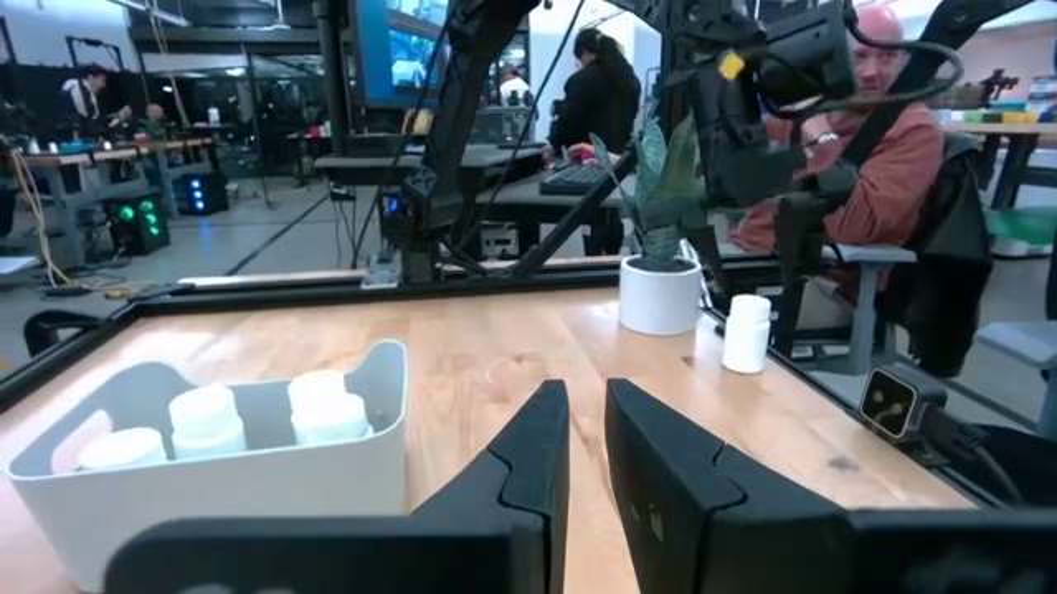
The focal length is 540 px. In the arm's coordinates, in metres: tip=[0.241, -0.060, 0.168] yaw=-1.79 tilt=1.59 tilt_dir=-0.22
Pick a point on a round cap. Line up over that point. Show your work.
Round cap: pixel (129, 447)
Going straight down, the gripper lands: below the image
Error right in the image ~ -0.231 m
Error up in the image ~ 0.150 m
Image right, in the arm's axes = (cos(yaw), sin(yaw)) = (cos(-1.79), sin(-1.79)) = (-0.217, -0.976)
Image up, in the arm's axes = (-sin(yaw), cos(yaw)) = (0.976, -0.217)
Move = error right * image right + error up * image up = -0.231 * (-0.217, -0.976) + 0.150 * (0.976, -0.217) = (0.197, 0.193) m
Target = tip + move = (0.241, -0.060) + (0.197, 0.193) = (0.438, 0.133) m
Length of the move = sqrt(0.197**2 + 0.193**2) = 0.276 m
Lined up to begin with (within 0.02 m)? 0.276 >= 0.02, so no
